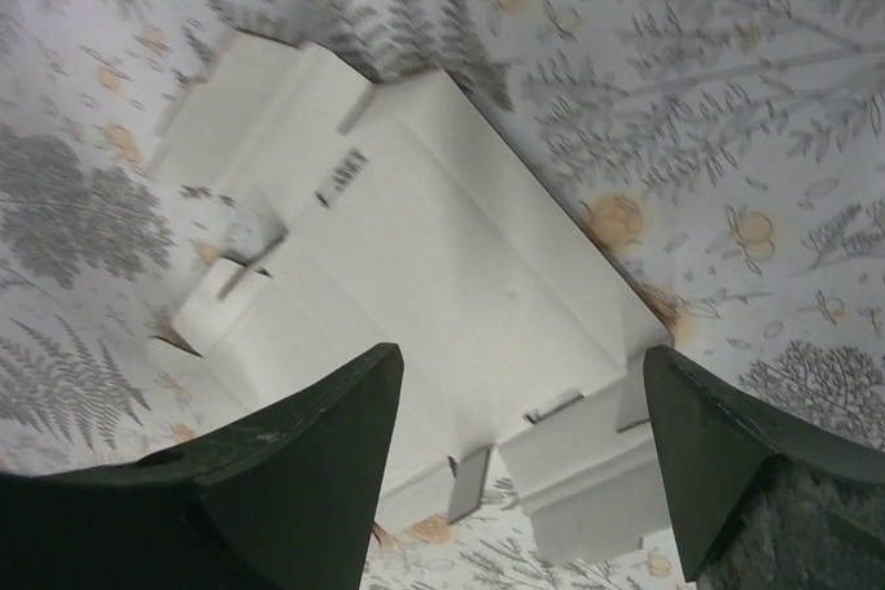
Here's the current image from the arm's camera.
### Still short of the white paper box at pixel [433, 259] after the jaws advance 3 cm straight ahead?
Yes

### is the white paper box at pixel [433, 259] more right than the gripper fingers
No

